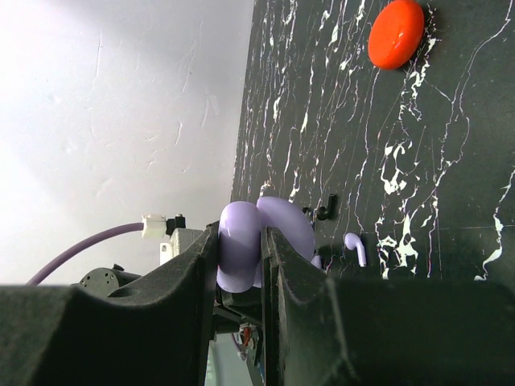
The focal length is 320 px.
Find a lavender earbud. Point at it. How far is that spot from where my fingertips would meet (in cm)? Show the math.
Where the fingertips would meet: pixel (240, 231), depth ~ 14.9 cm
Lavender earbud: pixel (352, 241), depth ~ 28.5 cm
Forward = object depth - fingertip depth = 28.5 - 14.9 = 13.6 cm
Right of the fingertips ~ 9.4 cm
Down from the fingertips ~ 2.4 cm
Distance = sqrt(forward**2 + right**2 + down**2) = sqrt(13.6**2 + 9.4**2 + 2.4**2) = 16.7 cm
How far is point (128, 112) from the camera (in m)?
0.731
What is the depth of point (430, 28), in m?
0.223
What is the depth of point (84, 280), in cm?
29.1
